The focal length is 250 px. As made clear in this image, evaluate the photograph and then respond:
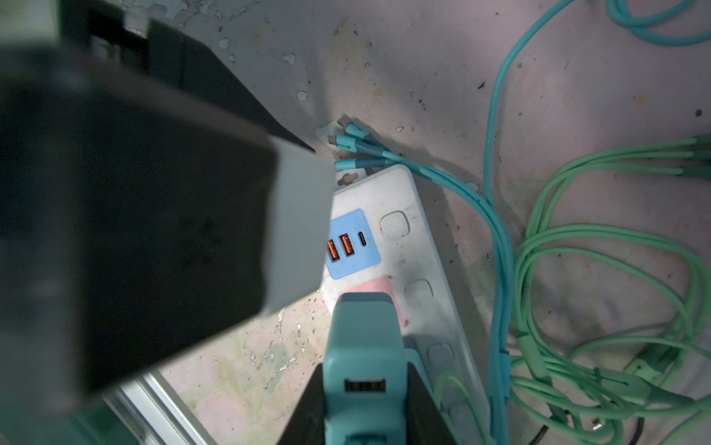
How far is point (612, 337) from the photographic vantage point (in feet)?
0.572

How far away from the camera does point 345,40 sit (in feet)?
0.536

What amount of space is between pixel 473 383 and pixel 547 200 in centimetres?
11.9

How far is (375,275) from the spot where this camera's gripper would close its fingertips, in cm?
6.0

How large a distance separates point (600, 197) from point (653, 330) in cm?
9.7

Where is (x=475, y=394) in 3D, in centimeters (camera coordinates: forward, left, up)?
(14.8, -6.7, -8.9)

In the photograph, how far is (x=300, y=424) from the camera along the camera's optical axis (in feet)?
0.217

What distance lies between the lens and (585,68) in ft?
0.493

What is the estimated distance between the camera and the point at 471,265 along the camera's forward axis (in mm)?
178

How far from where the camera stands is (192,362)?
0.730ft

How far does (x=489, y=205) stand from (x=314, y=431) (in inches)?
5.95

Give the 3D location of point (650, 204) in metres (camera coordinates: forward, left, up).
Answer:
(0.158, -0.183, 0.018)

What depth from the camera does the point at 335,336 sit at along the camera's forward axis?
3.30 inches

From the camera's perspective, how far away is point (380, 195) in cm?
14.0

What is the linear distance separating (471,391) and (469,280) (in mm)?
65

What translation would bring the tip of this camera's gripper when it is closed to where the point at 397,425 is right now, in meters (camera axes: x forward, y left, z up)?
(-0.017, -0.012, -0.005)

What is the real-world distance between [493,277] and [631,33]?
0.155m

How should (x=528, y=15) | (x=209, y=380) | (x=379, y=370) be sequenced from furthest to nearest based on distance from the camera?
1. (x=209, y=380)
2. (x=528, y=15)
3. (x=379, y=370)

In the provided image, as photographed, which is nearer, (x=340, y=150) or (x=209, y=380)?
(x=340, y=150)

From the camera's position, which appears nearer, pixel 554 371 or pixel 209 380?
pixel 554 371

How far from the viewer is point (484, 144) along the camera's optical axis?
0.538ft

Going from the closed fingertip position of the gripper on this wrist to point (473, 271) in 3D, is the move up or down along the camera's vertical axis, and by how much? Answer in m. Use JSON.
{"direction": "up", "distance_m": 0.025}

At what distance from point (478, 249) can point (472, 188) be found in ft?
0.131

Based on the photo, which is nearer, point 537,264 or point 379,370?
point 379,370

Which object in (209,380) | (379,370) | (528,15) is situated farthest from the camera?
(209,380)

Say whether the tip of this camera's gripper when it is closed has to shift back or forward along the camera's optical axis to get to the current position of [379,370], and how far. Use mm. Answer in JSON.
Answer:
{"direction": "back", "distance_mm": 17}

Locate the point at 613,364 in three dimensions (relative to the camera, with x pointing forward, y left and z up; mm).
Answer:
(178, -180, -88)
